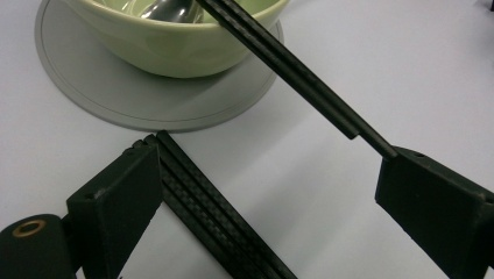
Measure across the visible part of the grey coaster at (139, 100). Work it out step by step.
Physical span ≈ 13.1 cm
Opposite edges: (38, 48), (248, 107)
Span in pixels = √((248 − 38)² + (107 − 48)²) = 218 px
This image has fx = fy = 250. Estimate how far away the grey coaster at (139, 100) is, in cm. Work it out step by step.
Distance from the camera = focal length × physical span ÷ span in pixels = 250 × 13.1 ÷ 218 = 15.0 cm
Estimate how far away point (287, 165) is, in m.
0.154
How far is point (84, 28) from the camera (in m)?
0.160
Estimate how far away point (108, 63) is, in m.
0.153
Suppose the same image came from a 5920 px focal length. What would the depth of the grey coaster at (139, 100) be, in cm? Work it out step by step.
Distance from the camera = focal length × physical span ÷ span in pixels = 5920 × 13.1 ÷ 218 = 355.7 cm
